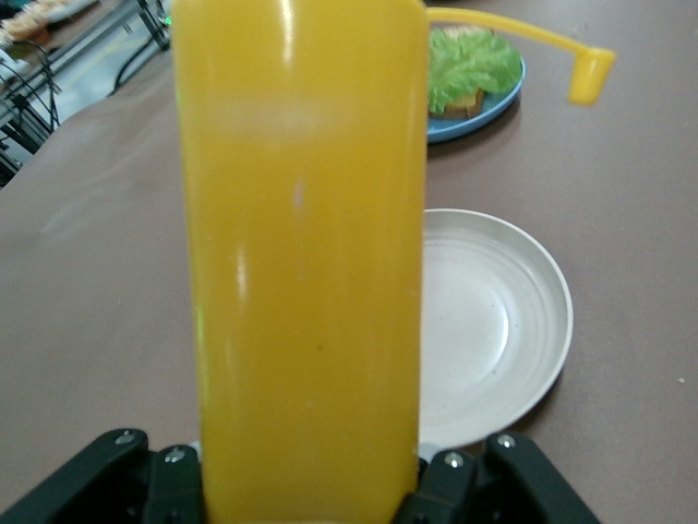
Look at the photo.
* **the spot at 615,194 z-depth:** 346 millimeters
* **the spot at 573,495 observed depth:** 85 millimeters
* **3D dist the spot at 634,344 to the spot at 573,495:** 229 millimeters
* **estimated depth of the spot at 476,347:** 294 millimeters
* **the spot at 26,415 camera distance:** 388 millimeters
* **sensor-to-spot at 634,344 distance:** 268 millimeters
* **the spot at 389,347 range from camera:** 81 millimeters
